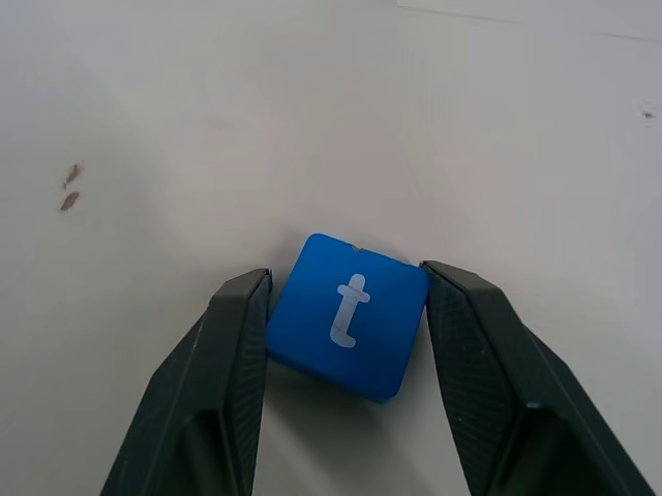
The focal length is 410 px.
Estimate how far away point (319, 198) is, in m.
0.121
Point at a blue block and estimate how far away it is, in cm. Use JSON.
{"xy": [345, 319], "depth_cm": 9.2}
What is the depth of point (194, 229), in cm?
11.6
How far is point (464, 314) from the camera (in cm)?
7.5
